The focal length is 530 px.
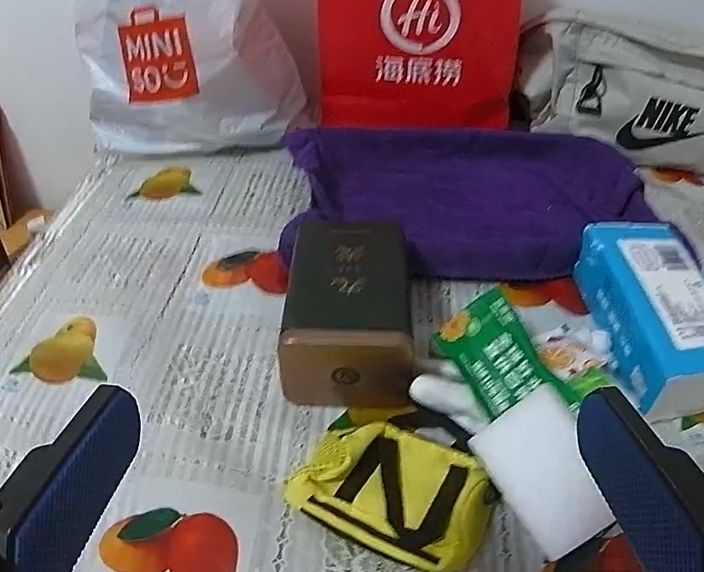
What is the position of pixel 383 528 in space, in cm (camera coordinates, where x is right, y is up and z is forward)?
(1.6, -12.7, 25.4)

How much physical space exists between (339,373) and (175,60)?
0.36 metres

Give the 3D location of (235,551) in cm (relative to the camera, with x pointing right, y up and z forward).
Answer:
(-6.3, -14.5, 25.6)

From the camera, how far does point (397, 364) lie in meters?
0.31

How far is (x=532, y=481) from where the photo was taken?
23.4cm

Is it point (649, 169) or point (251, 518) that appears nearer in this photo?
point (251, 518)

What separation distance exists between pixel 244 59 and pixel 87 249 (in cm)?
24.3

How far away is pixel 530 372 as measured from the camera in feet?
0.95

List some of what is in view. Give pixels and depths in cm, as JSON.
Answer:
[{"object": "brown box", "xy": [348, 314], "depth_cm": 31.2}]

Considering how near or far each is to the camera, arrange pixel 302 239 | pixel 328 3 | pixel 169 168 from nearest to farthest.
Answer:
pixel 302 239 → pixel 328 3 → pixel 169 168

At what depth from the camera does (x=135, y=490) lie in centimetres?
28.0

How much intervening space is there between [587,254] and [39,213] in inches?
33.10

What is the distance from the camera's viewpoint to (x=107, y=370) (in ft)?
1.13

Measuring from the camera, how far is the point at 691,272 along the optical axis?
34.9 centimetres

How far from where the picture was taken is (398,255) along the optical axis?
1.169 ft

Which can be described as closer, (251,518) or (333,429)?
(251,518)

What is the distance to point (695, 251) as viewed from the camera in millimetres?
453

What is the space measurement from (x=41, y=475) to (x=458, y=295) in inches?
14.53
